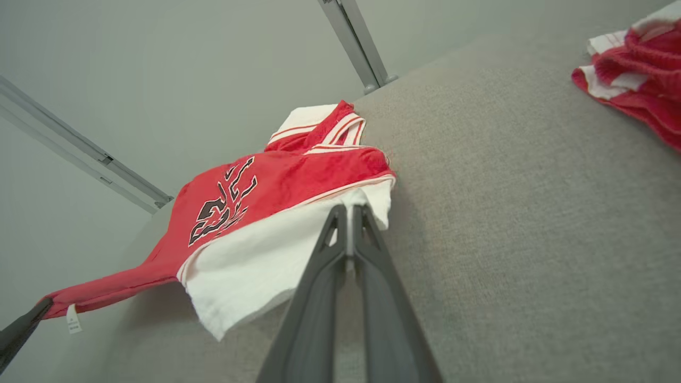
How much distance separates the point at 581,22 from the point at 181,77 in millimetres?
876

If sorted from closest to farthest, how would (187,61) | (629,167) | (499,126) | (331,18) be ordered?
(629,167), (499,126), (331,18), (187,61)

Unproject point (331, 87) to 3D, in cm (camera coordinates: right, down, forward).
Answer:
(-2.5, -29.9, 75.9)

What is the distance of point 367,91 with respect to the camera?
0.758 meters

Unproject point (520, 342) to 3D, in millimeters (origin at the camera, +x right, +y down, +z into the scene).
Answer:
(95, 80, 135)

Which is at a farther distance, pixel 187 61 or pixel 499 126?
pixel 187 61

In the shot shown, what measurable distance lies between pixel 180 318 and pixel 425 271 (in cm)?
27.6

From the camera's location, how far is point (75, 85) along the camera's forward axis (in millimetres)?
759

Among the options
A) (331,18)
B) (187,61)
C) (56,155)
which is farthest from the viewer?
(56,155)

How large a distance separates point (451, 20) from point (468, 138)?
55.0 centimetres

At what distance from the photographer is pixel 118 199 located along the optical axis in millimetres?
930

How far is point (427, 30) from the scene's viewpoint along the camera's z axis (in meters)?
0.636

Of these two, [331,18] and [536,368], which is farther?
[331,18]

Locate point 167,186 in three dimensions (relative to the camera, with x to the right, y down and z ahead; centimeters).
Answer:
(-72.3, -1.6, 109.1)

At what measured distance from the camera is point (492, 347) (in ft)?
0.458

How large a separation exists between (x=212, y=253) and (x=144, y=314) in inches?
11.12

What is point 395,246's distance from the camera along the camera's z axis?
0.666 feet

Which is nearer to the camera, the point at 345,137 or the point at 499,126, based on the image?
the point at 499,126

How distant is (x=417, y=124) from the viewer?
0.282 meters

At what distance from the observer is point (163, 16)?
2.083ft

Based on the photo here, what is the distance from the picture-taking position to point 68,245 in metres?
0.756

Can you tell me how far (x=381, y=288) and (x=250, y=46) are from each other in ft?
2.564

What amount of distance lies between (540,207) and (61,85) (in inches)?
47.03
